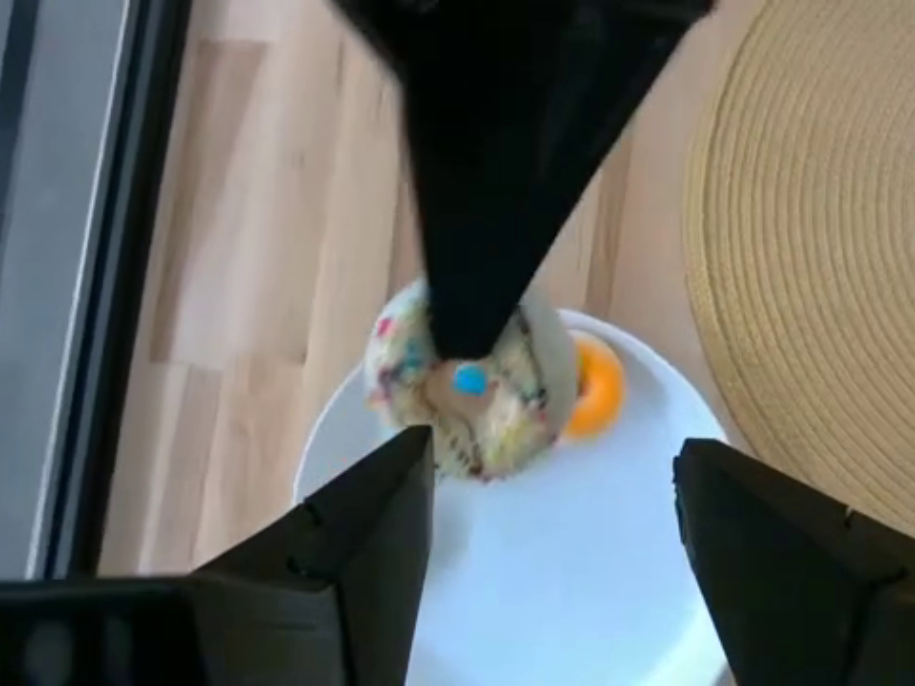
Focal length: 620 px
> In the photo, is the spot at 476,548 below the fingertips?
yes
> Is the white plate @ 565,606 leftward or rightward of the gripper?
right
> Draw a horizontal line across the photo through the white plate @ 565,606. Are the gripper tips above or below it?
above
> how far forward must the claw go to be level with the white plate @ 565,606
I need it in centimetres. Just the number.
11.8
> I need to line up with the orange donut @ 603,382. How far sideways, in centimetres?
right 3.0
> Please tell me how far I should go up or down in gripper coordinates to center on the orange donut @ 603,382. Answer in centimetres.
down 4.3
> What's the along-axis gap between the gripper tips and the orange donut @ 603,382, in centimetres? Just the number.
13.6
